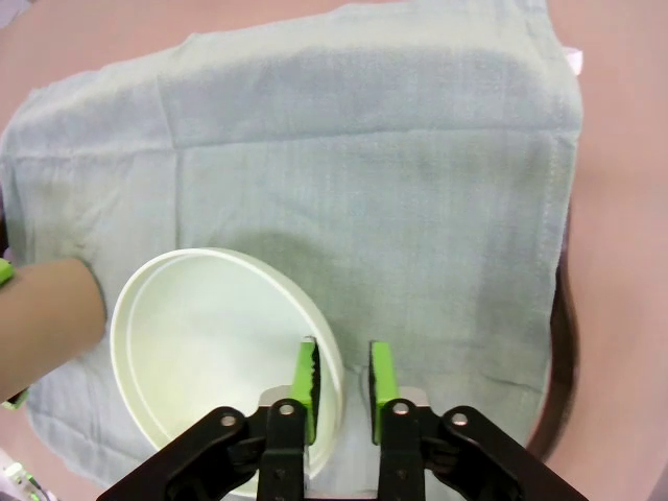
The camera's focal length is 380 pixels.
At what distance from the camera does the mint green bowl at (199, 346) appear?
That's 17.5 cm.
How far does the spot at pixel (148, 365) lie from the point of view of this shot?
Maybe 16.6 cm.
Which is the far one, the spot at pixel (615, 380) or the spot at pixel (517, 51)?
Probably the spot at pixel (615, 380).
Give me the depth of the spot at pixel (654, 321).
Around 14.4 cm.
Let me check the distance from the mint green bowl at (199, 346) to the spot at pixel (615, 380).
Around 21.5 cm, point to point.
What's the 3D distance the spot at pixel (480, 162) to the spot at pixel (517, 51)?
About 5.3 cm.
What's the range from the camera to the spot at pixel (480, 162)?
Its depth is about 15.1 cm.
